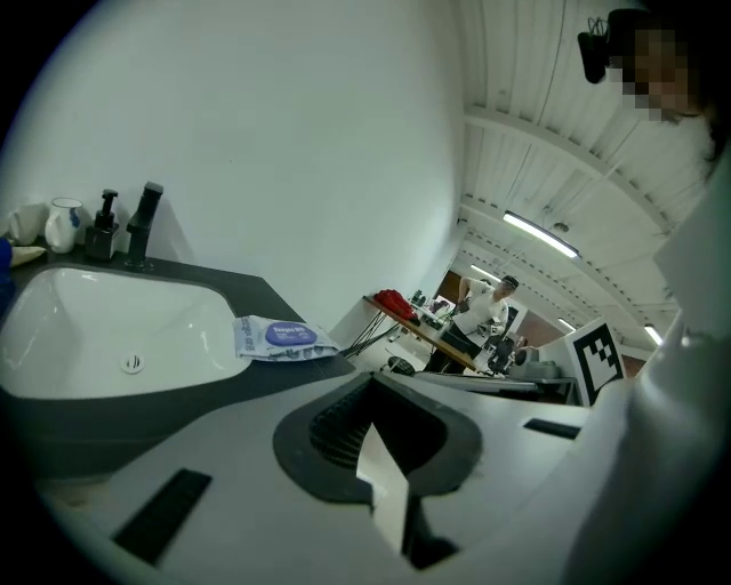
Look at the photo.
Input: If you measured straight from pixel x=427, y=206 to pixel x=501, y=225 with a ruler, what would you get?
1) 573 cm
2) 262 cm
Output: 2) 262 cm
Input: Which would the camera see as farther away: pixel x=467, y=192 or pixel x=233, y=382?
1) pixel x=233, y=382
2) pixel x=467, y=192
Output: 2) pixel x=467, y=192
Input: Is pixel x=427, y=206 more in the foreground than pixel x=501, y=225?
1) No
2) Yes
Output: 2) Yes
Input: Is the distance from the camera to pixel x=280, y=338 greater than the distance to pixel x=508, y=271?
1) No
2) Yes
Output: 1) No
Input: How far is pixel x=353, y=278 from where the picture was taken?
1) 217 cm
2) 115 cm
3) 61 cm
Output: 2) 115 cm
